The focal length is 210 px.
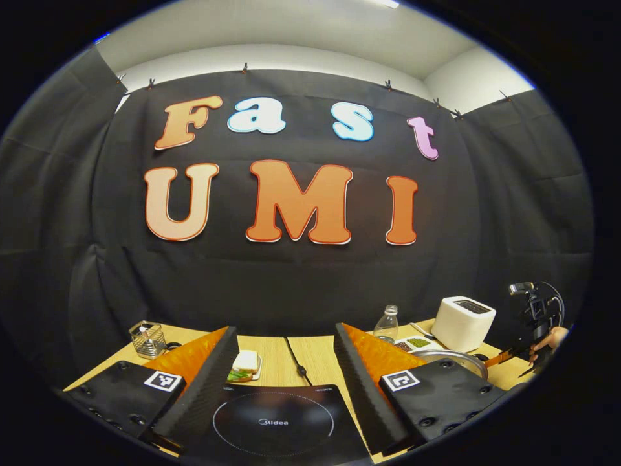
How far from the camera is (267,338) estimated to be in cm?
57.5

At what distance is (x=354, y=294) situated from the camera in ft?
2.283

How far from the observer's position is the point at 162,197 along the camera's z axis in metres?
0.575

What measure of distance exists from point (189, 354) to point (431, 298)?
2.967 ft

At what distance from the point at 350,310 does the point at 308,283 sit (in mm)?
197

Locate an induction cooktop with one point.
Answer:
[273, 423]

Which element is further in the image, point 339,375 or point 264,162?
point 264,162

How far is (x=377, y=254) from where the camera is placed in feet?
2.314

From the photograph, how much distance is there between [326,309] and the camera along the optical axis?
2.266 feet

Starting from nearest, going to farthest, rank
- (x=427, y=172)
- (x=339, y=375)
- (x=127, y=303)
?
1. (x=339, y=375)
2. (x=127, y=303)
3. (x=427, y=172)

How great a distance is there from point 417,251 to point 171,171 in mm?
977

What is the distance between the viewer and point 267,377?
1.221 ft

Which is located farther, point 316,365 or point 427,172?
point 427,172

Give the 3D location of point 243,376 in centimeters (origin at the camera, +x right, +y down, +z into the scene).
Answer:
(-13.3, 36.3, 33.6)

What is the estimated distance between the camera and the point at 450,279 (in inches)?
29.20

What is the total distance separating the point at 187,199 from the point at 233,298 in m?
0.417

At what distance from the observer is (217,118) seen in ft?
2.067

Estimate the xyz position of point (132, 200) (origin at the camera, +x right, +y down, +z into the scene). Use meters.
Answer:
(-0.665, -0.142, 0.557)
